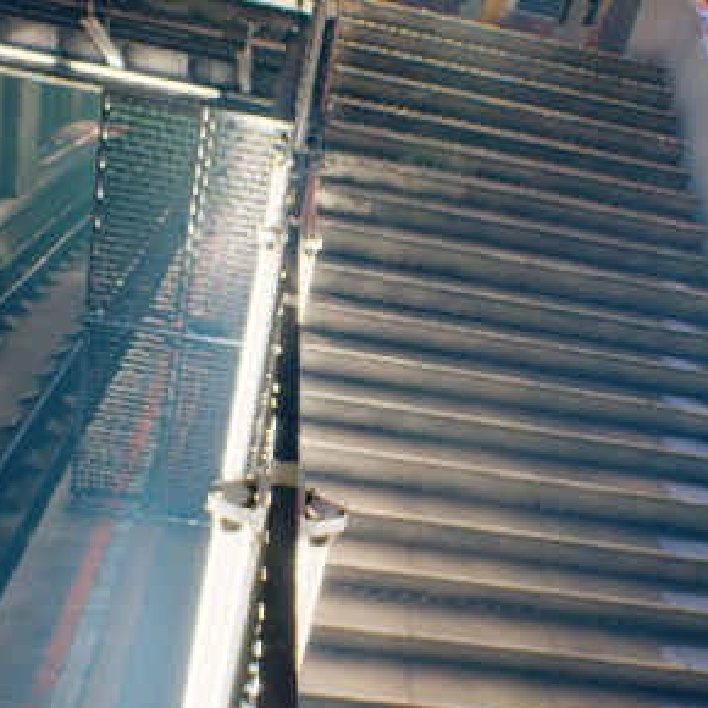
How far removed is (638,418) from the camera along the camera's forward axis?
682 cm

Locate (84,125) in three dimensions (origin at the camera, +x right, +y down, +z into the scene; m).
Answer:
(-11.26, -9.47, 32.33)

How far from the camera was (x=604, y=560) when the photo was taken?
6046mm

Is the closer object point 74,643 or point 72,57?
point 74,643

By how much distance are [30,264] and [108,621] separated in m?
14.2

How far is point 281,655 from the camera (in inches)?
54.6

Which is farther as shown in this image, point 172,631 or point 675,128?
point 675,128

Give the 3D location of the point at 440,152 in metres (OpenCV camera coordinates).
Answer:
(0.87, -2.03, 7.89)

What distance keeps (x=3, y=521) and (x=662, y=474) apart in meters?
8.66

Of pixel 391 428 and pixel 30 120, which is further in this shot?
pixel 30 120

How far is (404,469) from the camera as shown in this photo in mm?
6035

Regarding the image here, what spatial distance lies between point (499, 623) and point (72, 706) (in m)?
3.95

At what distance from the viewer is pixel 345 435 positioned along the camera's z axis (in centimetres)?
606

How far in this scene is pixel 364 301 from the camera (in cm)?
685

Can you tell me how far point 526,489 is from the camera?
6.17 meters

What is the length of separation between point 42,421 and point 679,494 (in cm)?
1024

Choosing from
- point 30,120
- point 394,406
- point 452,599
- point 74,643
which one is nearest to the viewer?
point 452,599

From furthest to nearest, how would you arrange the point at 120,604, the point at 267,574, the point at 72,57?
the point at 72,57, the point at 120,604, the point at 267,574

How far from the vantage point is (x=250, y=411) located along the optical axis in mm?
4633

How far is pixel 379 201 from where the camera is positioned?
732 centimetres

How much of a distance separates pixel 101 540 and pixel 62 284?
11.7 metres

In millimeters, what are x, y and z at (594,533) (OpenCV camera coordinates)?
(1846, 1387, 6049)

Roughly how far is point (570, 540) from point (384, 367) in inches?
77.6
